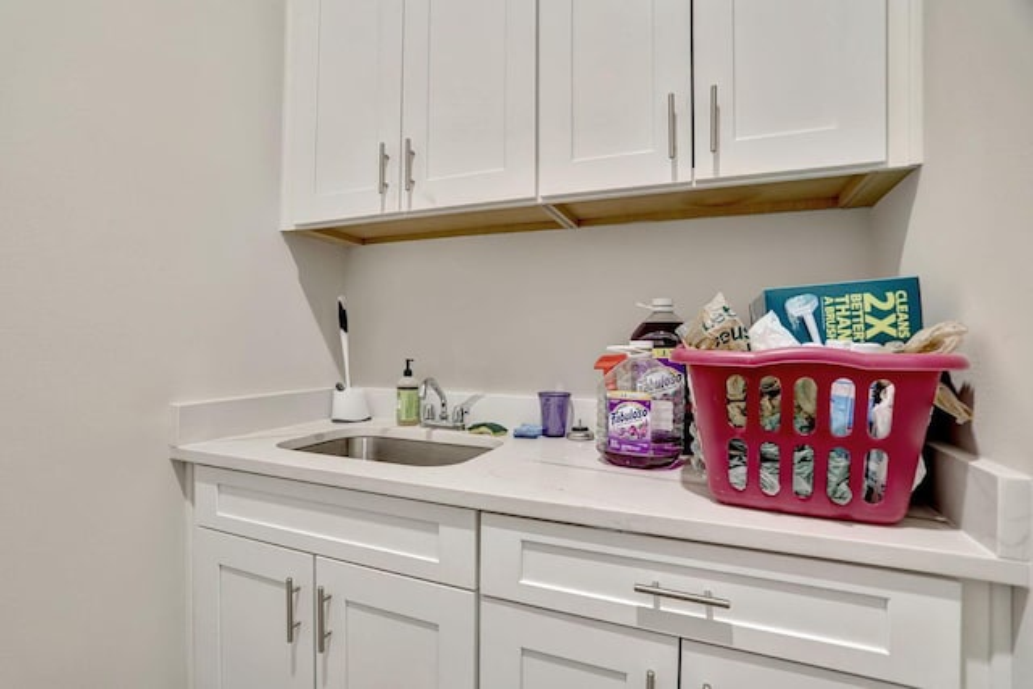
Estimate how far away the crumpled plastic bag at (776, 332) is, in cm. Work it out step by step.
Edge pixels: (748, 342), (800, 342)
Real size ≈ 8.6 cm
Size in the image = 800 − 748 = 52 px
Focal length ≈ 480 px
Distance = focal length × real size / size in the image = 480 × 8.6 / 52 = 79.4 cm
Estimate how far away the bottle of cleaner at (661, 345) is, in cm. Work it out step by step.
Edge pixels: (668, 298), (683, 454)
Real size ≈ 38.6 cm
Size in the image = √((683 − 668)² + (454 − 298)²) = 157 px
Distance = focal length × real size / size in the image = 480 × 38.6 / 157 = 118.0 cm
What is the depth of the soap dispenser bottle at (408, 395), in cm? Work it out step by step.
Edge pixels: (408, 358), (408, 426)
Real size ≈ 21.5 cm
Size in the image = 426 − 358 = 68 px
Distance = focal length × real size / size in the image = 480 × 21.5 / 68 = 151.8 cm
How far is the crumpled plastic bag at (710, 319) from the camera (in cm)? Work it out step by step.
Edge pixels: (677, 329), (747, 329)
Real size ≈ 11.5 cm
Size in the image = 747 − 677 = 70 px
Distance = focal length × real size / size in the image = 480 × 11.5 / 70 = 78.9 cm
